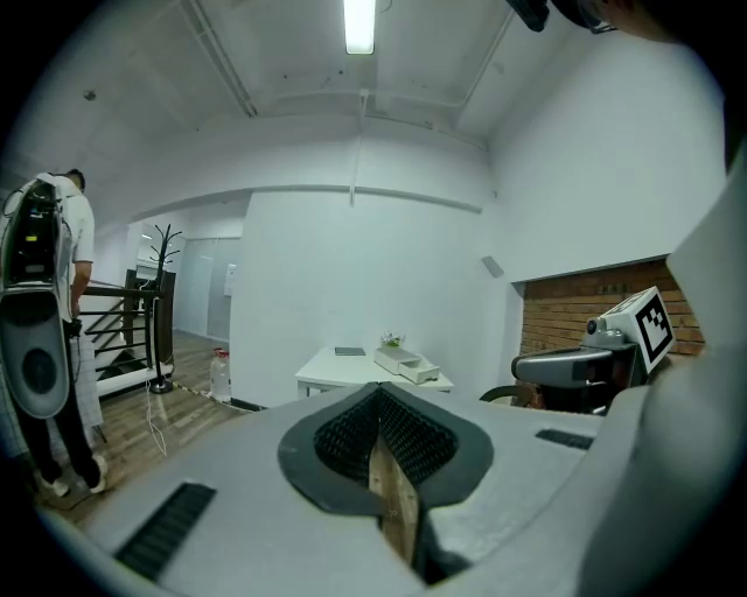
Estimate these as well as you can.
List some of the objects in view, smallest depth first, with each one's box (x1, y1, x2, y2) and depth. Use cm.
small potted plant: [381, 332, 405, 347]; 124.9 cm
clear plastic water jug: [210, 349, 231, 402]; 137.3 cm

